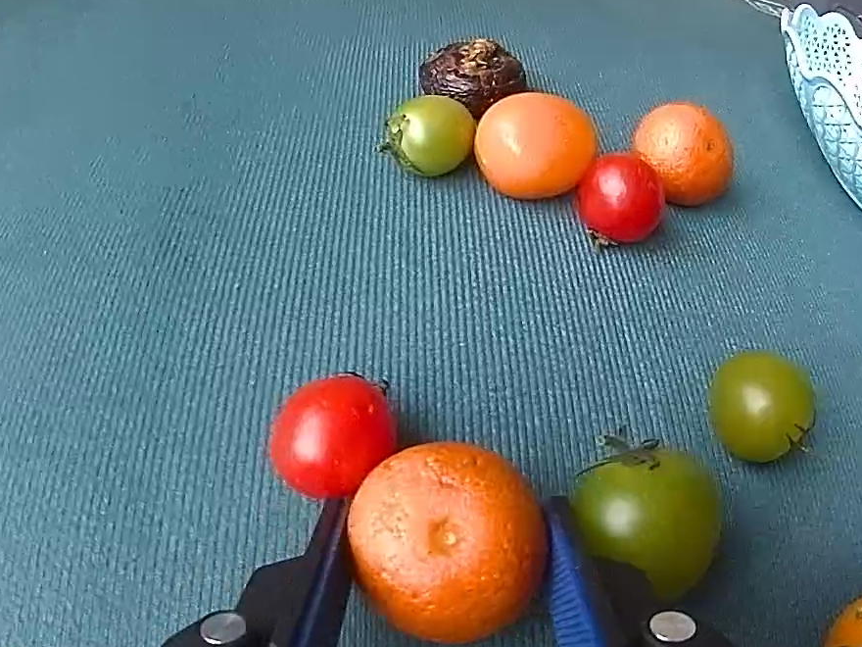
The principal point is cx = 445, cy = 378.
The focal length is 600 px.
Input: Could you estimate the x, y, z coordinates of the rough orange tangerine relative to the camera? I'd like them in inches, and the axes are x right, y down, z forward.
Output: 0.0, 1.2, 4.0
